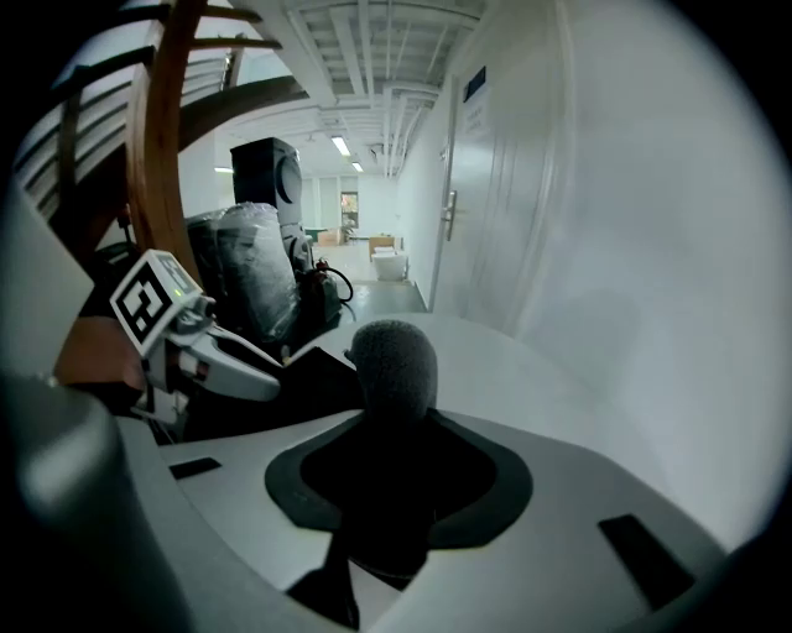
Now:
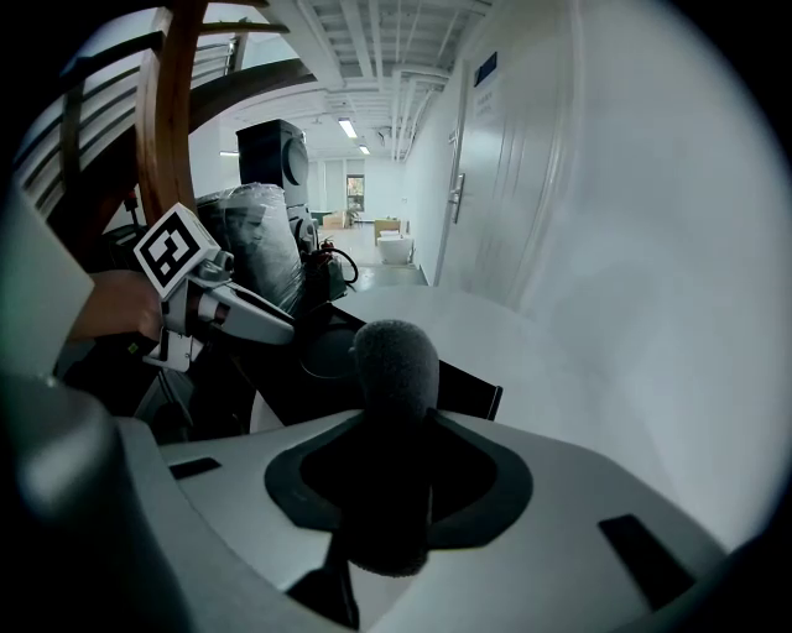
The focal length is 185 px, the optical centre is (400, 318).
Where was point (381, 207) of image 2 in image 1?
[375, 223]
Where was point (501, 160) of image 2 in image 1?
[493, 175]
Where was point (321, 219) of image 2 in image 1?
[315, 236]
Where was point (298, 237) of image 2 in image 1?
[293, 256]
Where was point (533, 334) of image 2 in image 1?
[534, 360]
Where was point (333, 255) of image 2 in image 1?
[328, 274]
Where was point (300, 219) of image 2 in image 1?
[294, 238]
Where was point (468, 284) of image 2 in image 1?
[464, 302]
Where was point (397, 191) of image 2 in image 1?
[391, 207]
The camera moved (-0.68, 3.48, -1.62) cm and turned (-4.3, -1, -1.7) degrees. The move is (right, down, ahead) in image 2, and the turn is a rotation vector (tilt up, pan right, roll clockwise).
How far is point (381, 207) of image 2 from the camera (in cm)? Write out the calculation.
In image 1: (375, 223)
Lens distortion: too large to triangulate
Estimated depth ≈ 524.1 cm
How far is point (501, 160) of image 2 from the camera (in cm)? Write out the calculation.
In image 1: (493, 175)
Lens distortion: too large to triangulate
Estimated depth ≈ 60.2 cm
